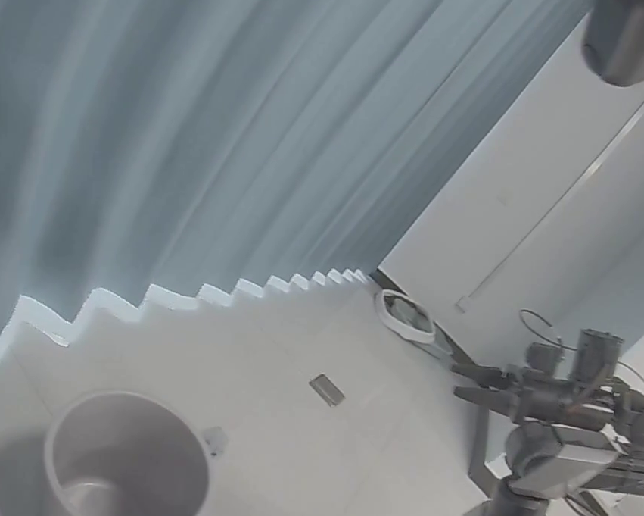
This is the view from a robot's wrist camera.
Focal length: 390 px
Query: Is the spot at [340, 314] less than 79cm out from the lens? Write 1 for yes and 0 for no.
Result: 0
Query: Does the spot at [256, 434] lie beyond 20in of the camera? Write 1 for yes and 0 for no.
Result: 1
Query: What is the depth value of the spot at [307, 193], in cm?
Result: 128.1cm
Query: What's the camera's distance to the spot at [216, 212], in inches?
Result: 40.2in
